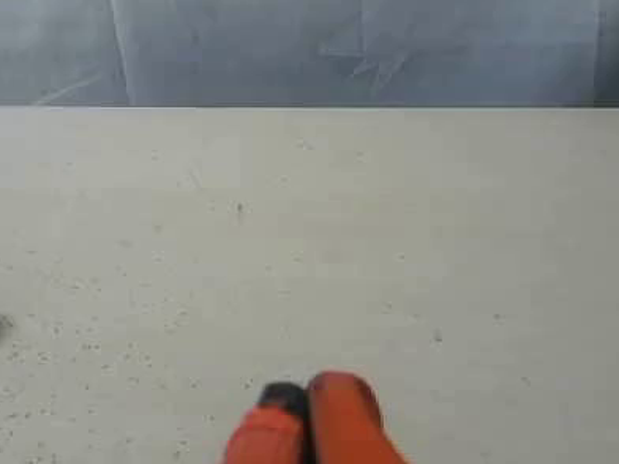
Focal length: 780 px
In this image, the depth of the surface at <152, 376> is roughly 392 mm.
The surface at <431, 5> sits 739 mm from the camera.
The photo places the surface at <600, 46> at a depth of 747 mm.
Looking through the camera, the surface at <583, 325> is about 419 mm away.
Of the surface at <125, 283> and the surface at <446, 437>, the one with the larger depth is the surface at <125, 283>.
The surface at <95, 187> sits 562 mm from the camera.
